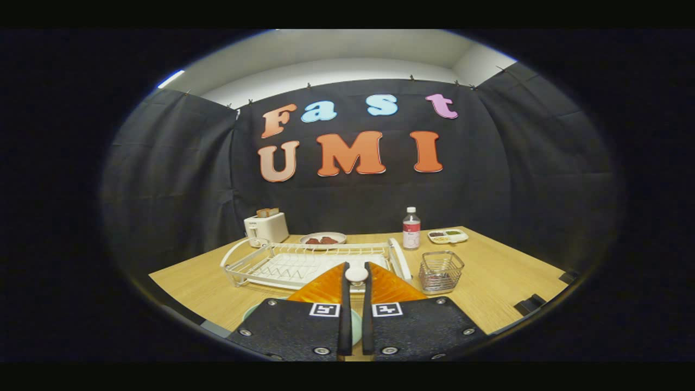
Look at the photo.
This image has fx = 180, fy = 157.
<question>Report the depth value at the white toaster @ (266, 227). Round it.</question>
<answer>65 cm</answer>
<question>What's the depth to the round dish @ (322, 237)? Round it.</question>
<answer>79 cm</answer>
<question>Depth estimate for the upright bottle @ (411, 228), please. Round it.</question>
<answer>56 cm</answer>
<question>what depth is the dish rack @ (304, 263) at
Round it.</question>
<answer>51 cm</answer>
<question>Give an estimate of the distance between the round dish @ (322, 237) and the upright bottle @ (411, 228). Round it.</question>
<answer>41 cm</answer>
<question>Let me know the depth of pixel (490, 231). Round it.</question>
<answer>78 cm</answer>
